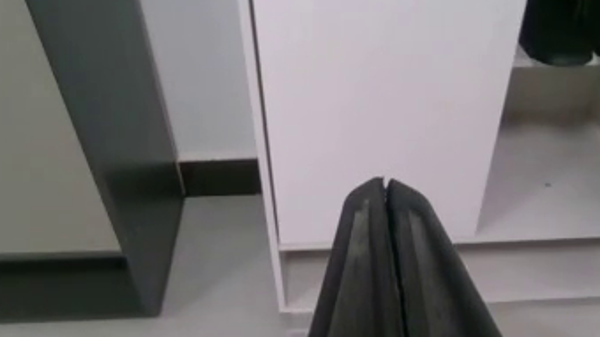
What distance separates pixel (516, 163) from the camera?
Roughly 81.9 centimeters.
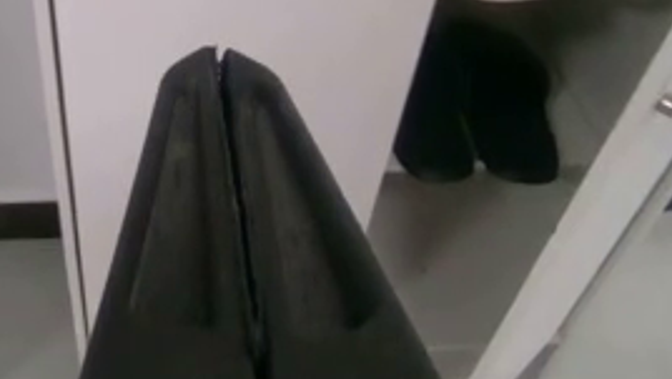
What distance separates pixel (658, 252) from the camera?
Roughly 121.8 centimeters.
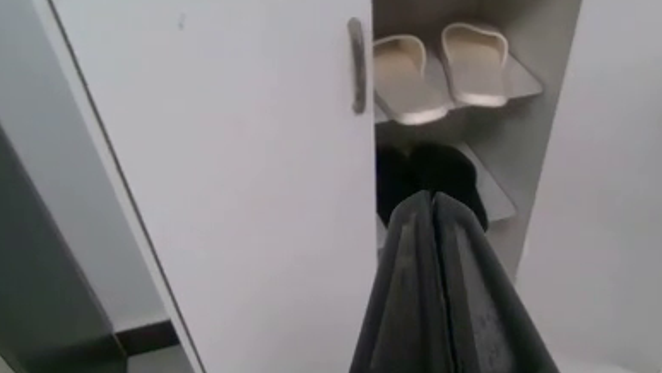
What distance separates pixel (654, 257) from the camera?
Roughly 67.0 centimeters.
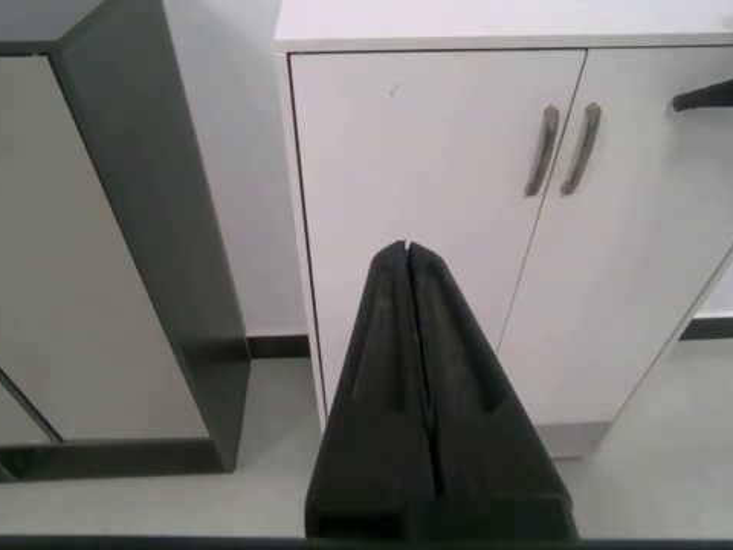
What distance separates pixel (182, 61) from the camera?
Roughly 66.8 centimeters.
